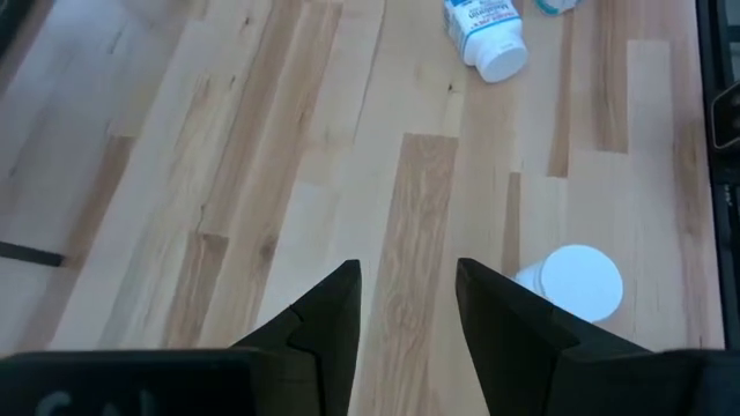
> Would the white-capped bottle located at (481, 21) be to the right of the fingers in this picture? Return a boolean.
true
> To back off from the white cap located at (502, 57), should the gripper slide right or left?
left
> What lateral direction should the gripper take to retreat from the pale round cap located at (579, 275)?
left
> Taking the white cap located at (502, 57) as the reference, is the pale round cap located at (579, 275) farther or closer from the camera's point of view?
closer
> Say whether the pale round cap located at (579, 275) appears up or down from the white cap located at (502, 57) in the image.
down
